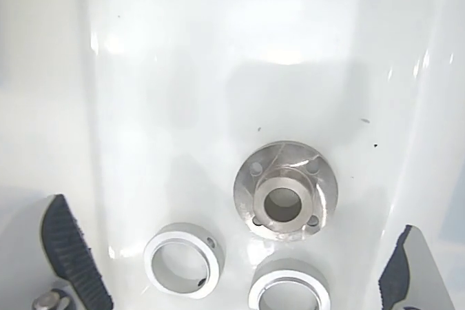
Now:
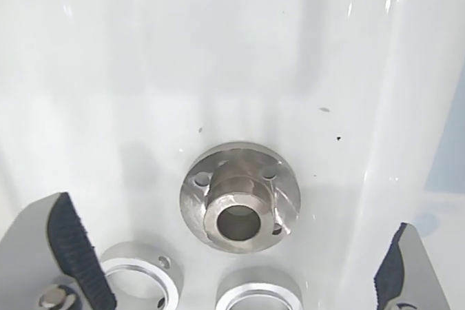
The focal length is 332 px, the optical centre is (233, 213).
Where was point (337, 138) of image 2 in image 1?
[374, 145]
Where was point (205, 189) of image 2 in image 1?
[258, 176]
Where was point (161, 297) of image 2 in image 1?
[203, 275]
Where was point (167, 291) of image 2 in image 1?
[209, 268]
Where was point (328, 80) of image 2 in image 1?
[369, 96]
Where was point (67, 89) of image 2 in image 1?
[159, 86]
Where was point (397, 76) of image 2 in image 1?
[427, 96]
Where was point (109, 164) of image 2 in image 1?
[181, 150]
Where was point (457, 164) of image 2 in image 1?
out of view
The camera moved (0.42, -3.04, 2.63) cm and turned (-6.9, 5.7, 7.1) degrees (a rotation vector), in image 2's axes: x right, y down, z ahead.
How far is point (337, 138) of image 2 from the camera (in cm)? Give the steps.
In image 1: (374, 145)
Lens distortion: small
Without the rotation = (374, 145) rotated by (6.9, -5.7, -7.1) degrees = (329, 90)
Disparity in y = 90 - 138 = -48 px
Pixels from centre = 90 - 213 = -123 px
Depth = (focal length * move down - pixels from centre * move ahead) / disparity = (332 * (-3.04) - (-123) * 2.63) / (-48) = (-1009.28 - (-323.49)) / (-48) = -685.79 / (-48) = 14.3 cm
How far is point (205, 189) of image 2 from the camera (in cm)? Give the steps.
In image 1: (258, 176)
Lens distortion: small
Without the rotation = (258, 176) rotated by (6.9, -5.7, -7.1) degrees = (218, 134)
Disparity in y = 134 - 189 = -55 px
Pixels from centre = 134 - 213 = -79 px
Depth = (focal length * move down - pixels from centre * move ahead) / disparity = (332 * (-3.04) - (-79) * 2.63) / (-55) = (-1009.28 - (-207.77)) / (-55) = -801.51 / (-55) = 14.6 cm
